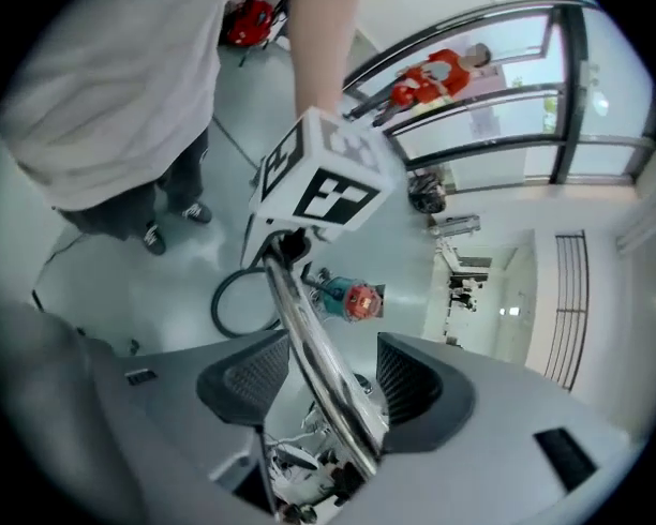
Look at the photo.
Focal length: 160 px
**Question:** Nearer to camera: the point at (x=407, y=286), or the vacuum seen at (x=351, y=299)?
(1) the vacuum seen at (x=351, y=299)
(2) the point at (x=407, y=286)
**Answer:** (1) the vacuum seen at (x=351, y=299)

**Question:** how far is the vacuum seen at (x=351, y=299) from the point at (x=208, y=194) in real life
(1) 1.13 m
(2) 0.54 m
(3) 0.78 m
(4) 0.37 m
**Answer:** (1) 1.13 m

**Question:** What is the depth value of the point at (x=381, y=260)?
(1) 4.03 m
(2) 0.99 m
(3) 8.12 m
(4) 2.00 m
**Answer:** (4) 2.00 m

